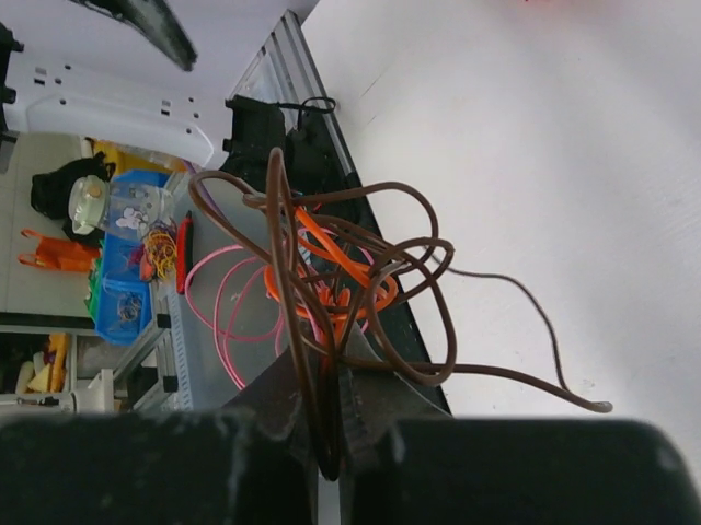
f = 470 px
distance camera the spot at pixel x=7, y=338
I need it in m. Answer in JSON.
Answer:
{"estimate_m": 2.415}
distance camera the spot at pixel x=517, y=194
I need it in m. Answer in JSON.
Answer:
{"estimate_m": 0.404}
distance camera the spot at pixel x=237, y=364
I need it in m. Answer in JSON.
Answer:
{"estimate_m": 0.681}
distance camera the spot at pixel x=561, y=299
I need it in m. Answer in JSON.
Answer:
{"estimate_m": 0.365}
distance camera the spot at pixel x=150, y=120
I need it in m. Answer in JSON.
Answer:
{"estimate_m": 0.454}
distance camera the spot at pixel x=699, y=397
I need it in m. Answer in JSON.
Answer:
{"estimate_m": 0.296}
